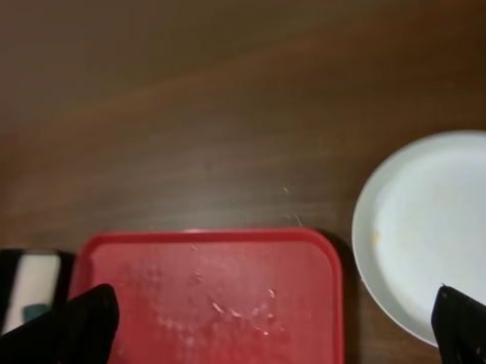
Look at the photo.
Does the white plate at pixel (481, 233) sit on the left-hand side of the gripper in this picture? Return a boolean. false
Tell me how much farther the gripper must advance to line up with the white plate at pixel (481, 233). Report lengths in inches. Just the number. 6.5
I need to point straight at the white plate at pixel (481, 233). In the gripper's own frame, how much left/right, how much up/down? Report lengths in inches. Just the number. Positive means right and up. [6.9, -3.4]
